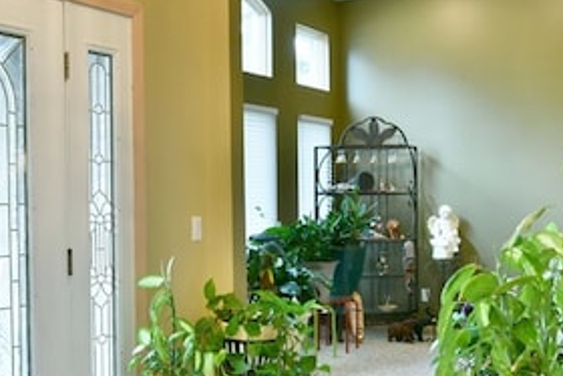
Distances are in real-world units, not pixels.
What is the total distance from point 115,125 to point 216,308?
92 centimetres

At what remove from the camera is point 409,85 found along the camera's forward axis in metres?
7.39

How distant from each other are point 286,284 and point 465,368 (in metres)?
4.72

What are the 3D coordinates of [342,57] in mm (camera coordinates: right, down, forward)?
(587, -1324, 7659)

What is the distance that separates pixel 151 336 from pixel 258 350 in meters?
0.49

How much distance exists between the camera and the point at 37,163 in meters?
2.55

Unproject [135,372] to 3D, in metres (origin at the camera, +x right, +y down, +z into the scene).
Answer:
(-0.61, 0.77, 2.96)

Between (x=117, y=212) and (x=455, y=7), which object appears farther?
(x=455, y=7)

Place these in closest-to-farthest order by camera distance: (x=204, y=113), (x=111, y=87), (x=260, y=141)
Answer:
(x=111, y=87), (x=204, y=113), (x=260, y=141)

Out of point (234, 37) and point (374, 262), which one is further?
point (374, 262)

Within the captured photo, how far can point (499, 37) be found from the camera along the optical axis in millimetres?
7094

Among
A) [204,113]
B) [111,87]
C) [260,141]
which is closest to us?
[111,87]

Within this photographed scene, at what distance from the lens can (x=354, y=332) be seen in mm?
6136

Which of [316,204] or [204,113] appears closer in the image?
[204,113]

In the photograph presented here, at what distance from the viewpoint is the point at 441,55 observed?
727 cm

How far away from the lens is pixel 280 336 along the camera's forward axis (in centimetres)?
310

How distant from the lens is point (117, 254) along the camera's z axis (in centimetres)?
292

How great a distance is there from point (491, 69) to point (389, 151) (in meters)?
1.15

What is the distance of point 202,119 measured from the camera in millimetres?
3426

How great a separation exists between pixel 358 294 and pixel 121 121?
3.95m

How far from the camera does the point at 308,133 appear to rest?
23.7ft

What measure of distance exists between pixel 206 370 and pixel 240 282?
2.95 ft

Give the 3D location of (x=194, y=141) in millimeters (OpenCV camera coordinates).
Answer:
(-411, -214, 3366)
